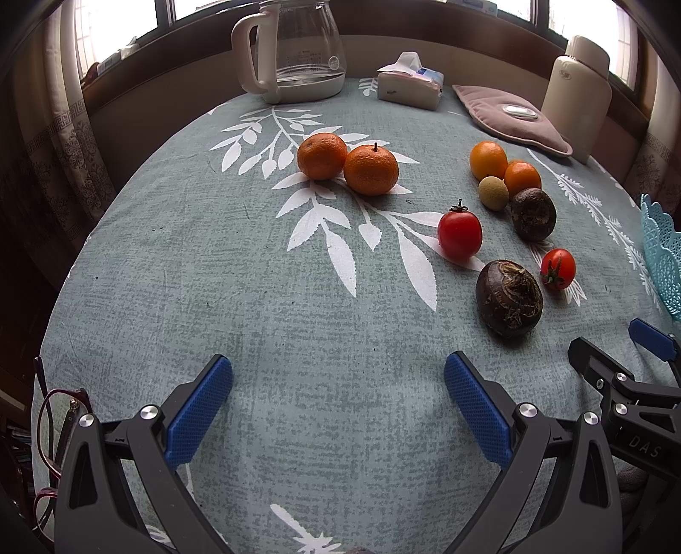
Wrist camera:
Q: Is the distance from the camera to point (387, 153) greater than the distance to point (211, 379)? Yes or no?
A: yes
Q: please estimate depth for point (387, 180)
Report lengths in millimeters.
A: 167mm
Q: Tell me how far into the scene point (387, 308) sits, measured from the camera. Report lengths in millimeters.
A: 129mm
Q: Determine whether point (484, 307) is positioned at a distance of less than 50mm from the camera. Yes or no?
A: no
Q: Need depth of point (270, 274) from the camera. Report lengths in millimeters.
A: 141mm
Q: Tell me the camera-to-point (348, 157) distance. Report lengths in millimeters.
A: 172mm
